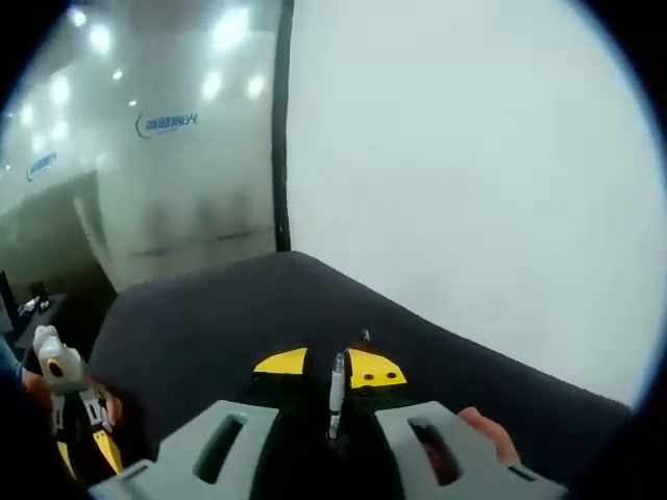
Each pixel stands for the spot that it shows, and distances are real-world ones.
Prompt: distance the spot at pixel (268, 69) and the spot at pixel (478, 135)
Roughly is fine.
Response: ~33 inches

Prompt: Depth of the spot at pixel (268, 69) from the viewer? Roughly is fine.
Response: ~25 inches

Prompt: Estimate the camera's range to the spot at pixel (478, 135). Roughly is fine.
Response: ~10 inches

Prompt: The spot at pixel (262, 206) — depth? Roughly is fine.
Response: ~32 inches

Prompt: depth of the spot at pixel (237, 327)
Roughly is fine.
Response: ~15 inches

